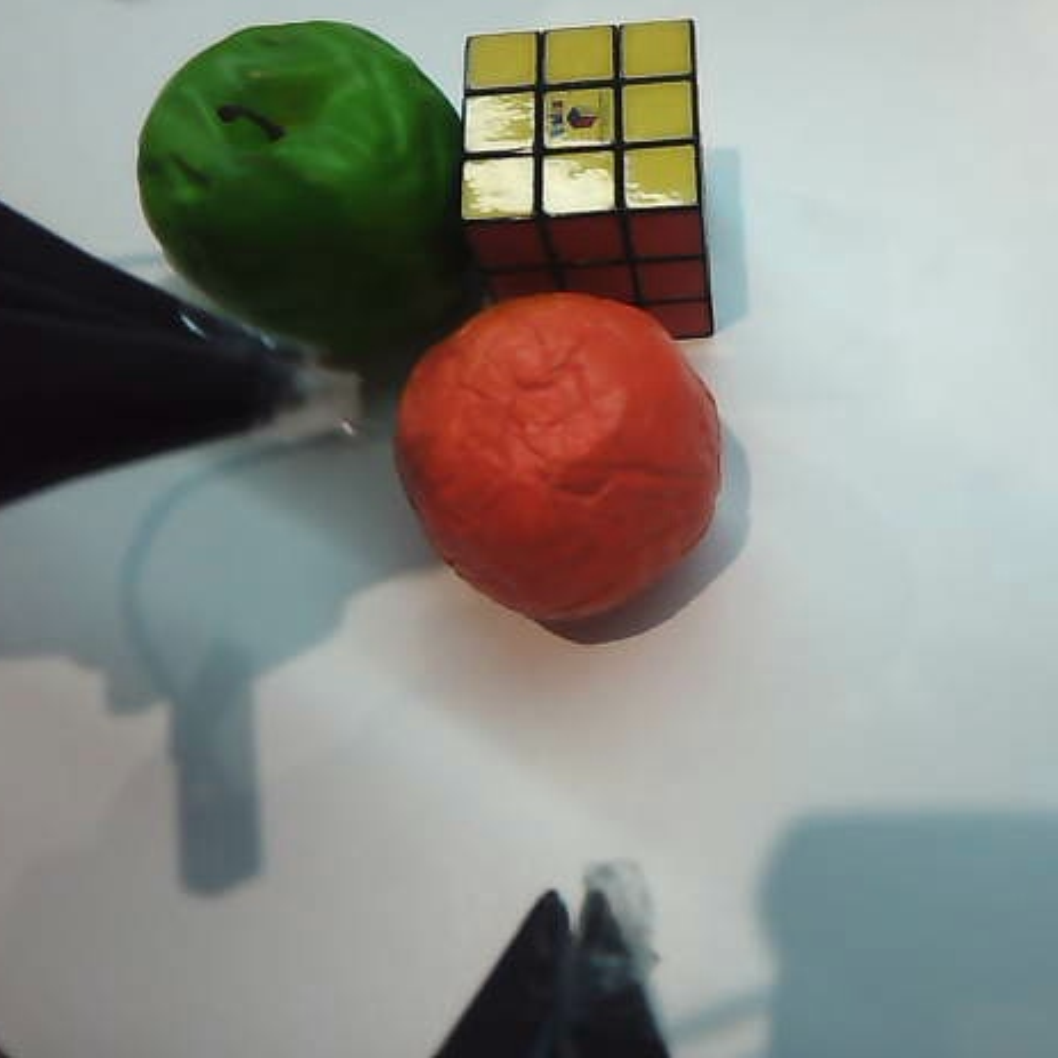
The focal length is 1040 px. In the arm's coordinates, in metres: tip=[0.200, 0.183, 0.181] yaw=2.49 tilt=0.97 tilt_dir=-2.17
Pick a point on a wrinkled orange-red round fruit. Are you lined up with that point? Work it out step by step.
Wrinkled orange-red round fruit: at (558, 423)
Spot straight below the gripper: (688, 949)
Offset right in the picture ≈ -0.023 m
Offset up in the picture ≈ 0.092 m
Picture right, in the arm's axes = (cos(yaw), sin(yaw)) = (cos(2.49), sin(2.49)) = (-0.795, 0.606)
Picture up, in the arm's axes = (-sin(yaw), cos(yaw)) = (-0.606, -0.795)
Move = offset right × picture right + offset up × picture up = -0.023 × (-0.795, 0.606) + 0.092 × (-0.606, -0.795) = (-0.037, -0.087) m
Target = tip + move = (0.200, 0.183) + (-0.037, -0.087) = (0.163, 0.096) m
Length of the move = √((-0.037)² + (-0.087)²) = 0.095 m
Lined up (within 0.02 m)? 0.095 ≥ 0.02, so no
